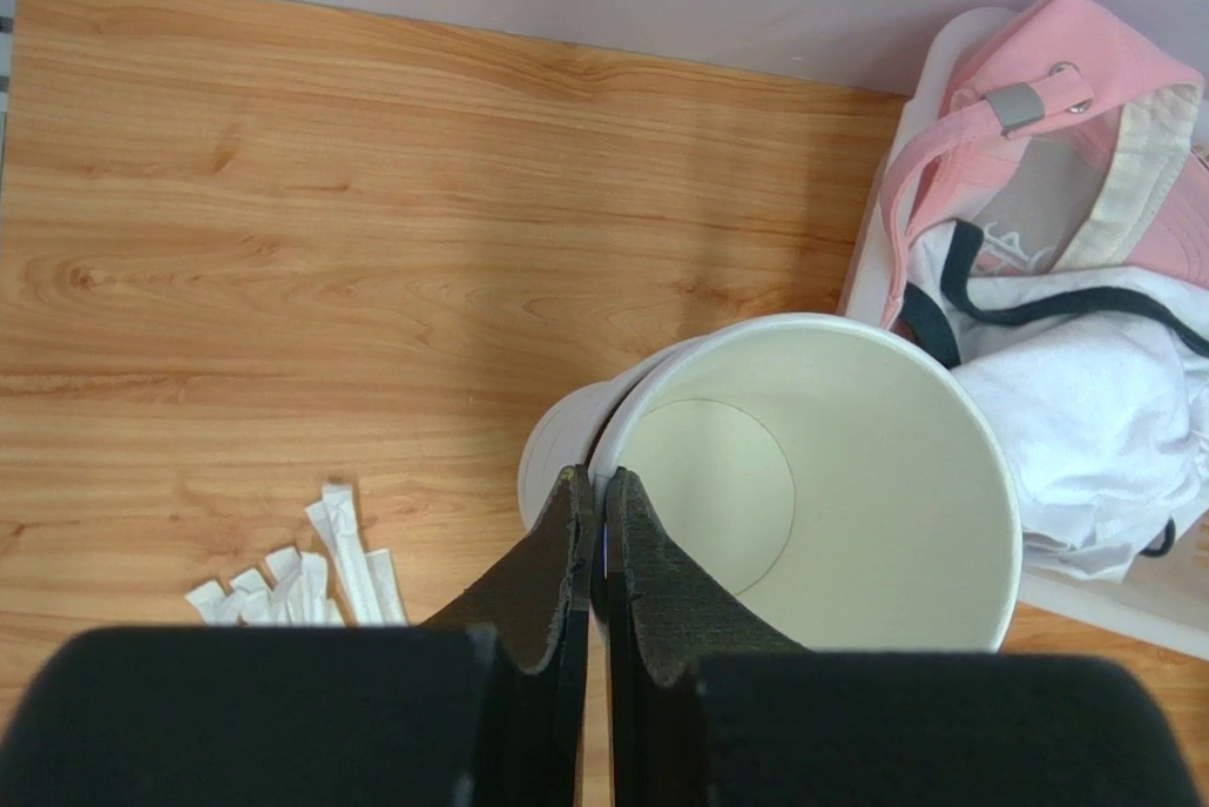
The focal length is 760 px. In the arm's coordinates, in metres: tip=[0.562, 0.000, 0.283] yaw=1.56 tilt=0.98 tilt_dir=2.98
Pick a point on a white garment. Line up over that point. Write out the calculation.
White garment: at (1108, 405)
Going straight down, the gripper lands at: (497, 468)
Offset right in the image ≈ 0.308 m
Offset up in the image ≈ 0.036 m
Image right, in the arm's axes = (cos(yaw), sin(yaw)) = (cos(1.56), sin(1.56)) = (0.011, 1.000)
Image up, in the arm's axes = (-sin(yaw), cos(yaw)) = (-1.000, 0.011)
Move = offset right × image right + offset up × image up = 0.308 × (0.011, 1.000) + 0.036 × (-1.000, 0.011) = (-0.033, 0.308) m
New position = tip + move = (0.562, 0.000) + (-0.033, 0.308) = (0.529, 0.308) m
Distance to move = √((-0.033)² + 0.308²) = 0.310 m
Lined up before the move (within 0.02 m)? 0.310 ≥ 0.02, so no
